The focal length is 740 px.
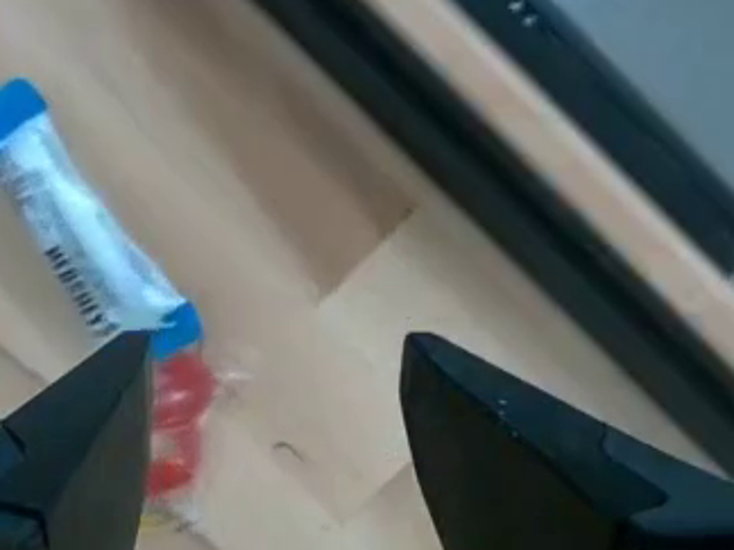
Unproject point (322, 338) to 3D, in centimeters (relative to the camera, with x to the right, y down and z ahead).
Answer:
(-1.4, 1.9, 23.0)

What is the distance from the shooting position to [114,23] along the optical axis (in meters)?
0.212

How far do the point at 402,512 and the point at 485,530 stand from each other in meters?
0.159

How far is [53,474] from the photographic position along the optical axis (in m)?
0.063

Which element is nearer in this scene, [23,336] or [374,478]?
[23,336]

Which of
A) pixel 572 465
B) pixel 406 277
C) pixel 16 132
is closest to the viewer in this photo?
pixel 572 465

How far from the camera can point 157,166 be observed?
21.7 centimetres

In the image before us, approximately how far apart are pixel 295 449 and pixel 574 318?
0.311 feet

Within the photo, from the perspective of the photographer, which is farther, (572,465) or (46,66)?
(46,66)

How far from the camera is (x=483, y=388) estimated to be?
0.089m

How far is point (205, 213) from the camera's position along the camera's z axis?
221mm

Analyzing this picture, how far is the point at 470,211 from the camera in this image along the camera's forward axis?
0.234m

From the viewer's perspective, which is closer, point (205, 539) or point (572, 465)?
point (572, 465)

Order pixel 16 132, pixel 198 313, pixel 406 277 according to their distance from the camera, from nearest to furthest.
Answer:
pixel 16 132 < pixel 198 313 < pixel 406 277

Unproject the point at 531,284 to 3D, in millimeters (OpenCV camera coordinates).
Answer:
(49, 3, 242)

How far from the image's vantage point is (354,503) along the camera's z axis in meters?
0.235

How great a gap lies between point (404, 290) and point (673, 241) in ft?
0.276

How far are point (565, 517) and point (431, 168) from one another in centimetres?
16.8

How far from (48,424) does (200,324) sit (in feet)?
0.460

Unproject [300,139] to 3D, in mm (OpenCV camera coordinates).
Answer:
(-21, -42, 225)

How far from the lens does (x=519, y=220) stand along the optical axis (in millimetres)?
228

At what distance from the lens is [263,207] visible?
0.224 m
